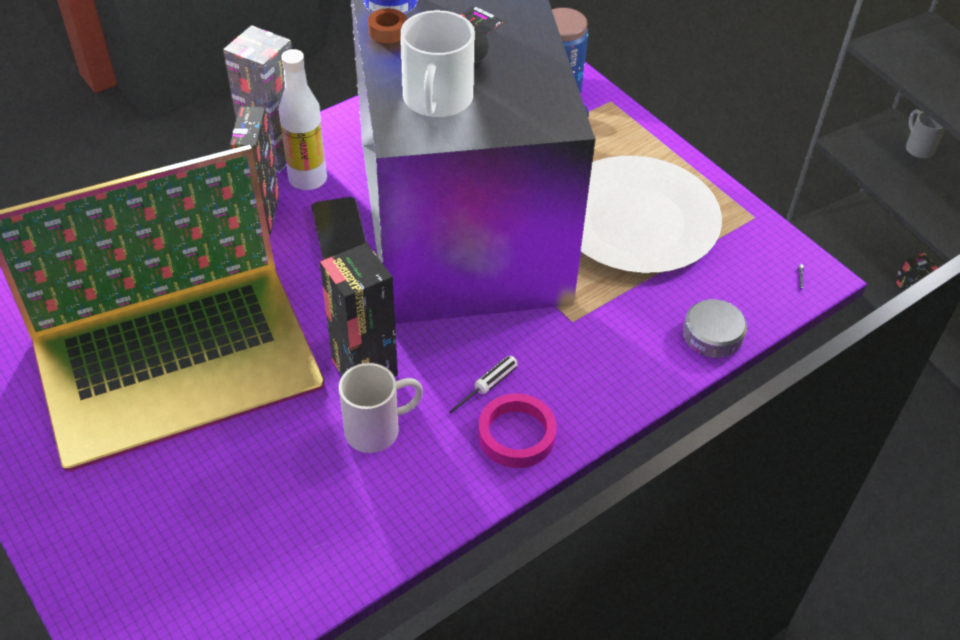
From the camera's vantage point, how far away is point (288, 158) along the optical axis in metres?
1.724

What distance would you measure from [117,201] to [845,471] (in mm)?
1155

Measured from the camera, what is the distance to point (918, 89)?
2.501 m

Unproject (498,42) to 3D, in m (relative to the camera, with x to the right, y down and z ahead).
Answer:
(0.025, -0.370, 1.504)

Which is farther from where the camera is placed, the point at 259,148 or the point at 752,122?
the point at 752,122

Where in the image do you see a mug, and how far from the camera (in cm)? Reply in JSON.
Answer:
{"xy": [437, 73], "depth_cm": 135.1}

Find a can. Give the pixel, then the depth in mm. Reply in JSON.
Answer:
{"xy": [714, 328], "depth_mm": 1552}

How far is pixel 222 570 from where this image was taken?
1.338 meters

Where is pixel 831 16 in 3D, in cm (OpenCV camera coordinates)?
(115.5, -99.7, 370.7)

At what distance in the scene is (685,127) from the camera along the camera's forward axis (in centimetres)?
332.8

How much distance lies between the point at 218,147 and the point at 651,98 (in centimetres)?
129.2

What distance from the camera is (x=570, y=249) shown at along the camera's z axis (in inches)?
60.13

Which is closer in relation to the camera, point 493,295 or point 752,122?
point 493,295

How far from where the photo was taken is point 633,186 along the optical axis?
1.775 m

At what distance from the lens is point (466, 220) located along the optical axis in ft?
4.770

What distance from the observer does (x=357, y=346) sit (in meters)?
1.436

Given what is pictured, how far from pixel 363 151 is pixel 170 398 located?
0.544 meters

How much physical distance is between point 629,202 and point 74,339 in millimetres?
840

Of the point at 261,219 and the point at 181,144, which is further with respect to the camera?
the point at 181,144
